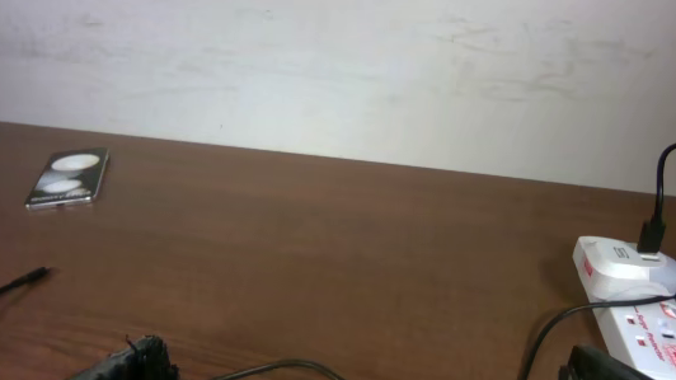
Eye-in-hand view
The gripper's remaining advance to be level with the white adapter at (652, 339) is 16.3 cm.
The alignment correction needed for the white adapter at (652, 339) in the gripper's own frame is 20.5 cm to the right and 14.0 cm down.
